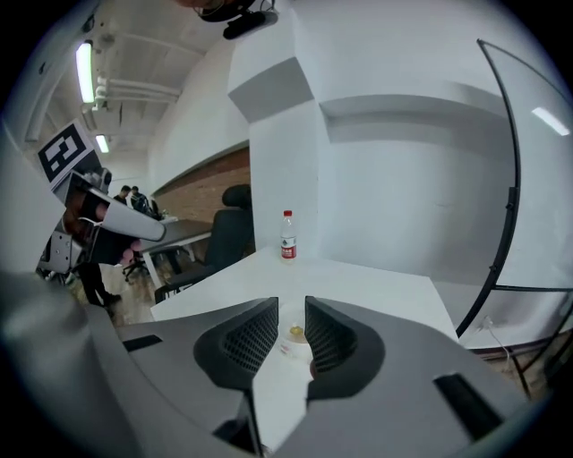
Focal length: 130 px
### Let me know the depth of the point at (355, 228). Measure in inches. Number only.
25.5

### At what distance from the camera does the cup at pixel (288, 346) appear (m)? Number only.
0.184

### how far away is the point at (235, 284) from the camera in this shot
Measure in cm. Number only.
43.5

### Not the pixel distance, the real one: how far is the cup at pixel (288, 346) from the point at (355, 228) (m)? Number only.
0.609

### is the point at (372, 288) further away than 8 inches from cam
yes

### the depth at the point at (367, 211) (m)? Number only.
0.600

